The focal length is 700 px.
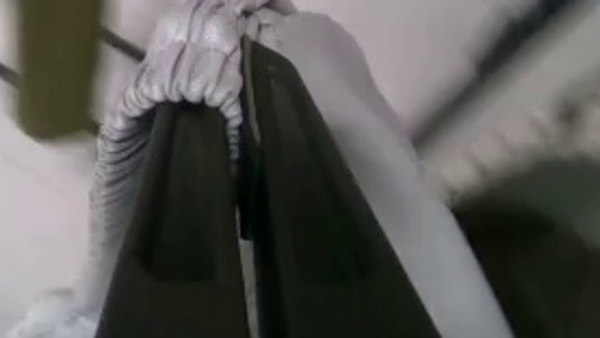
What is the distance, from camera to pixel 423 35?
3.945 ft

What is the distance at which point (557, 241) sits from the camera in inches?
38.22

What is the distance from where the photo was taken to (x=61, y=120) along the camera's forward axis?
60.3 cm

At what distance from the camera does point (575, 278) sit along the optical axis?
0.991 metres

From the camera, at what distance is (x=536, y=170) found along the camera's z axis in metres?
0.840

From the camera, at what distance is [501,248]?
3.305 ft

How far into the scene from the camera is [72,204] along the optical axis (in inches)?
37.00
